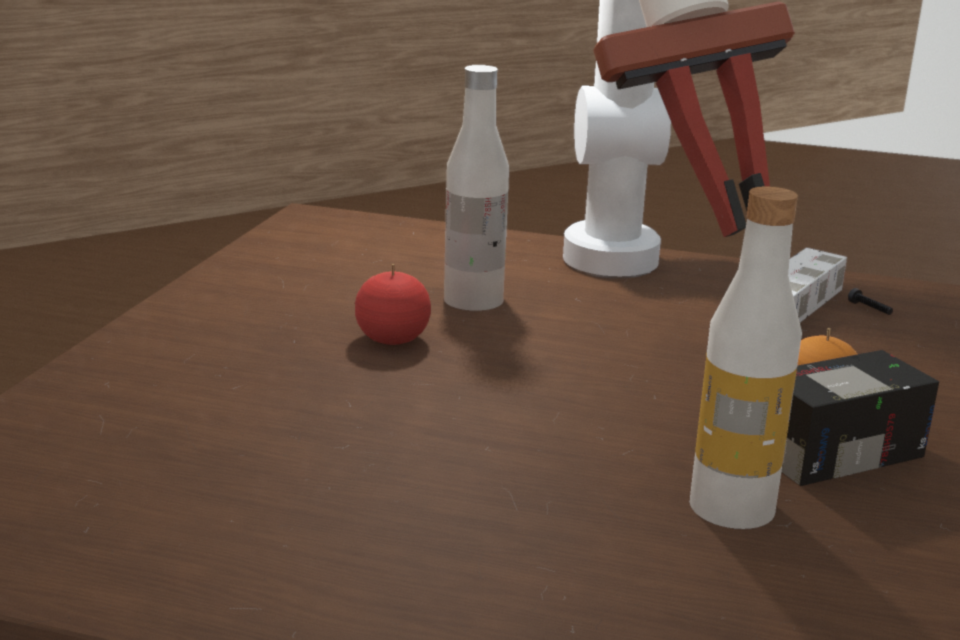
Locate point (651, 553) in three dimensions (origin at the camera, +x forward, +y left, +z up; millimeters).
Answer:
(790, -114, -155)

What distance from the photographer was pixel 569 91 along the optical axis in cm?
488.6

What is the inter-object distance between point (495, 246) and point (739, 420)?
16.44 inches

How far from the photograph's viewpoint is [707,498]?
2.705 feet

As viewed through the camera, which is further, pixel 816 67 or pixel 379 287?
pixel 816 67

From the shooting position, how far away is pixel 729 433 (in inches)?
31.39

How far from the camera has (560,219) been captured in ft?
14.088

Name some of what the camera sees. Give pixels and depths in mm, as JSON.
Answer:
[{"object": "bolt", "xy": [859, 297], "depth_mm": 1212}]

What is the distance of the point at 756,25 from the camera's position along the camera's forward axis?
83.4 centimetres

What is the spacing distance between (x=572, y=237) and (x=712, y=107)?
4.292 m

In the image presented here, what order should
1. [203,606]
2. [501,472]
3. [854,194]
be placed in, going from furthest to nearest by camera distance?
[854,194]
[501,472]
[203,606]

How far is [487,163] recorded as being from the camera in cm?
111.8

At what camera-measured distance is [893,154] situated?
17.475 feet

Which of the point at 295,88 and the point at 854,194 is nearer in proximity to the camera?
the point at 295,88

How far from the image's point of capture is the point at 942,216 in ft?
14.705

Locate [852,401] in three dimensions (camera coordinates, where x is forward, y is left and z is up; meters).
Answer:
(0.866, -0.271, -0.059)

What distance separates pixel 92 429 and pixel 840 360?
582 mm

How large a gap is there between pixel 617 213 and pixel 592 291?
92mm
